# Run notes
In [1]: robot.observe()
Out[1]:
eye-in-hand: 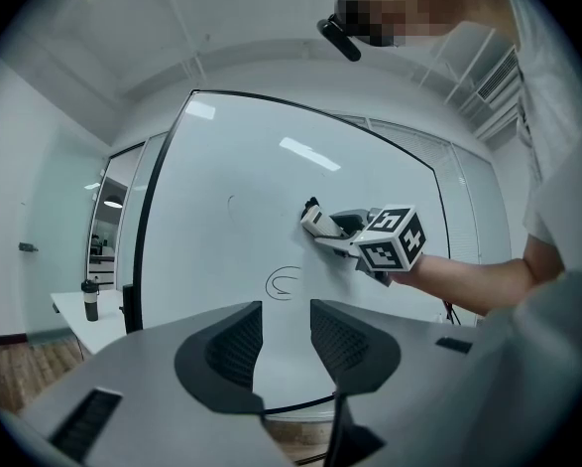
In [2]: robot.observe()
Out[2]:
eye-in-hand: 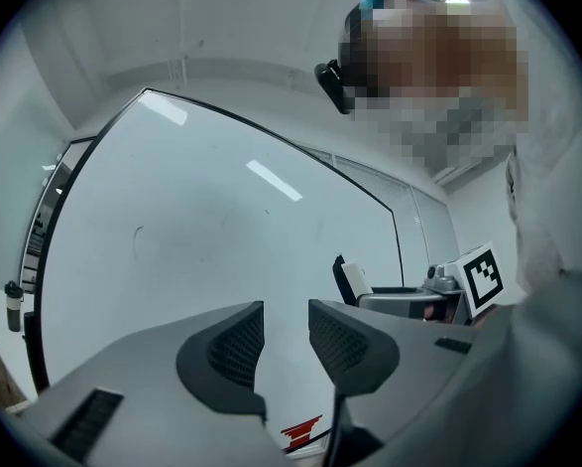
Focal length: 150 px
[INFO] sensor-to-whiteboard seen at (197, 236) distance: 23 cm
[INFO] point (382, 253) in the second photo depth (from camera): 58 cm
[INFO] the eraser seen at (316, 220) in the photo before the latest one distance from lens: 31 cm
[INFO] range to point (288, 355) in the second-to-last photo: 29 cm
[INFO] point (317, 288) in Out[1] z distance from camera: 33 cm
